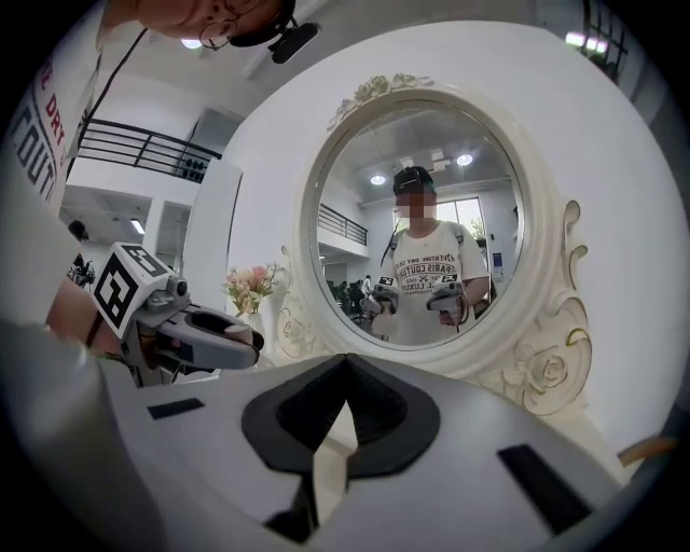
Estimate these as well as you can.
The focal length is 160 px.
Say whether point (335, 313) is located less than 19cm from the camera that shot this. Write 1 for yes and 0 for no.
0
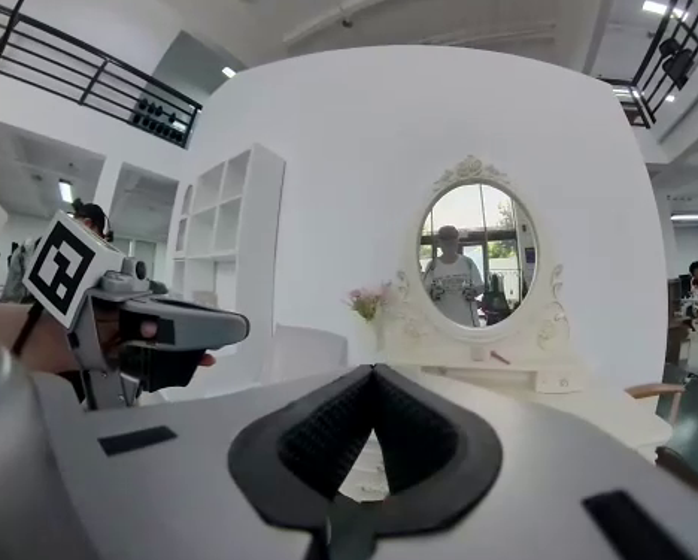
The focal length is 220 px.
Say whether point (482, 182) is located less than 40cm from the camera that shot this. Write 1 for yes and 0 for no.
0
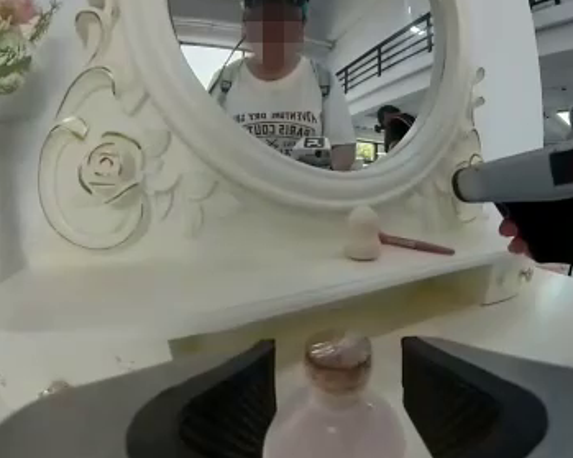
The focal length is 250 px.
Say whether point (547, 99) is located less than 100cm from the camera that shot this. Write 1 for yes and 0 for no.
0
